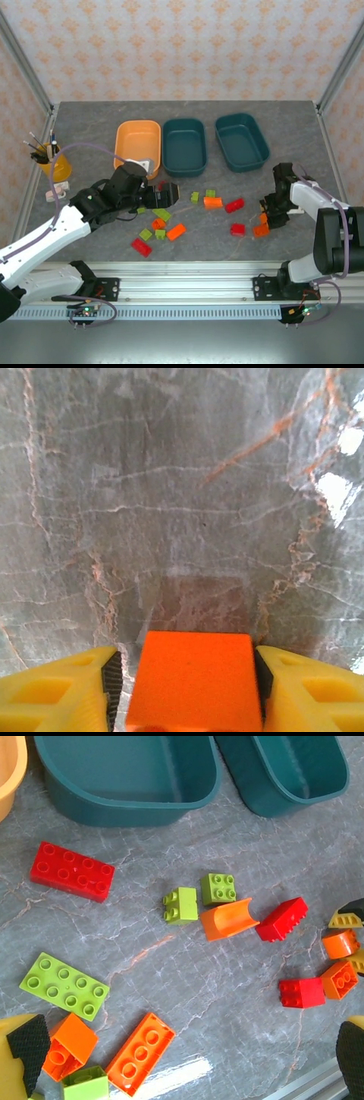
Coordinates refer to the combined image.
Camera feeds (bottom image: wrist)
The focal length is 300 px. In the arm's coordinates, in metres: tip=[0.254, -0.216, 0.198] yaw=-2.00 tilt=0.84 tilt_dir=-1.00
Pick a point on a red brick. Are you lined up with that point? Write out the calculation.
Red brick: at (301, 991)
Where the gripper would land, going straight down: (84, 1004)
Offset right in the picture: about 0.229 m
Offset up in the picture: about 0.006 m
Picture right, in the arm's axes = (cos(yaw), sin(yaw)) = (cos(-2.00), sin(-2.00)) = (-0.416, -0.909)
Picture up, in the arm's axes = (-sin(yaw), cos(yaw)) = (0.909, -0.416)
Move = offset right * picture right + offset up * picture up = 0.229 * (-0.416, -0.909) + 0.006 * (0.909, -0.416) = (-0.090, -0.211) m
Target = tip + move = (0.254, -0.216) + (-0.090, -0.211) = (0.164, -0.427) m
Distance to move = sqrt((-0.090)^2 + (-0.211)^2) = 0.229 m
Lined up (within 0.02 m)? 0.229 >= 0.02, so no
